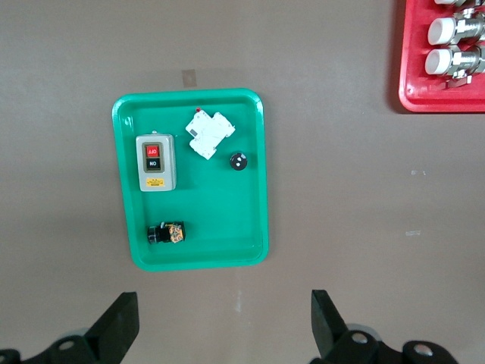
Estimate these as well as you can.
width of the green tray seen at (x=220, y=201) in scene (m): 0.260
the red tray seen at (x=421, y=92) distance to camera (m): 0.541
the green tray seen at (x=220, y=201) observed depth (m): 0.571
